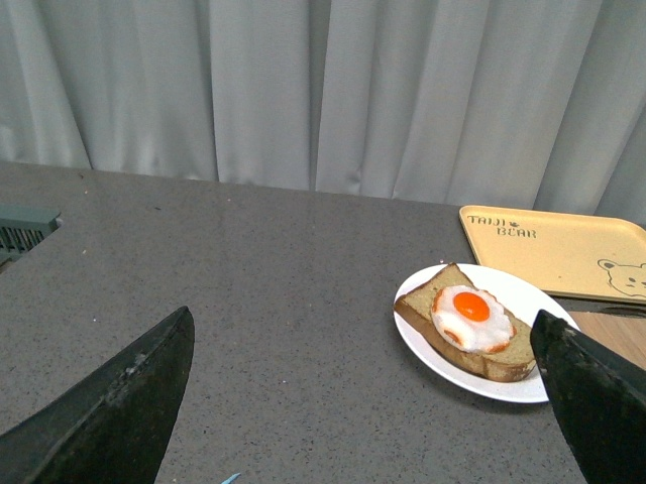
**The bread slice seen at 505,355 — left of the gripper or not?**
nope

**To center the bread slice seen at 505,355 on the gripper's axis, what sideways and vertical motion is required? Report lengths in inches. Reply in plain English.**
To line the gripper up with the bread slice seen at 505,355 in its own frame, it should move 6.7 inches right and 8.8 inches down.

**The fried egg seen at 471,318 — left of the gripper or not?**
nope

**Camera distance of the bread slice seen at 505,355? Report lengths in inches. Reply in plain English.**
In camera coordinates, the bread slice seen at 505,355 has a depth of 15.6 inches.

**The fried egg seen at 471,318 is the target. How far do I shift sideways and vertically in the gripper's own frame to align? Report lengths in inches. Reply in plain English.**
To line the gripper up with the fried egg seen at 471,318 in its own frame, it should move 5.8 inches right and 8.2 inches down.

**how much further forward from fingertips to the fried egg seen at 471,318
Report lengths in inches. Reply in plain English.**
Moving straight along its axis, the tool tip reaches the level of the fried egg seen at 471,318 after 9.8 inches.

